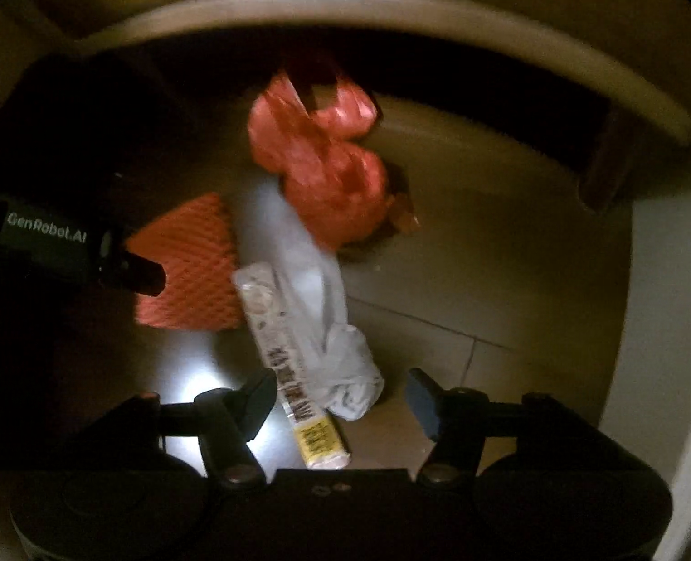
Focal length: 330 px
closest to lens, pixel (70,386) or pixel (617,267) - pixel (617,267)
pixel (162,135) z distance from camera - 28.7 cm
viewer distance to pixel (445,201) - 22.3 cm
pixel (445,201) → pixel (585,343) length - 14.6 cm
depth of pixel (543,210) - 21.0 cm
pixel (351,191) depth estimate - 21.2 cm
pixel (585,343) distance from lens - 18.7 cm
